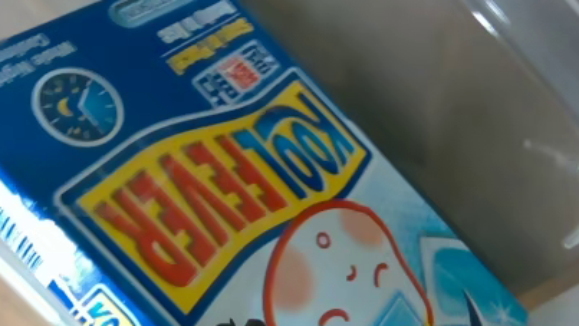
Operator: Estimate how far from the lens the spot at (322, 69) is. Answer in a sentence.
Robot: Seen from the camera, the spot at (322, 69) lies at a depth of 174 millimeters.
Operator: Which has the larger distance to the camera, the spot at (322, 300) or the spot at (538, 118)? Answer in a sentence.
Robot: From the camera's viewpoint, the farther of the spot at (322, 300) and the spot at (538, 118) is the spot at (538, 118).
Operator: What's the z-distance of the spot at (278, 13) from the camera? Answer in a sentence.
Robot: From the viewpoint of this photo, the spot at (278, 13) is 171 millimeters away.
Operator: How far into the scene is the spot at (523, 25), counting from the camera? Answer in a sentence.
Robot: Measured from the camera, the spot at (523, 25) is 160 millimeters away.
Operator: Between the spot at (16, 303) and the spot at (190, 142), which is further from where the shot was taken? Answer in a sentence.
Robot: Depth comparison of the spot at (190, 142) and the spot at (16, 303): the farther is the spot at (16, 303).
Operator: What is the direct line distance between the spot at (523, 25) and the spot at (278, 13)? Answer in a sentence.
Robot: The spot at (523, 25) and the spot at (278, 13) are 80 millimeters apart.
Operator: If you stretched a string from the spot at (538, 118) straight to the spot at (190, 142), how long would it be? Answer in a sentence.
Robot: The 3D distance between the spot at (538, 118) and the spot at (190, 142) comes to 121 millimeters.
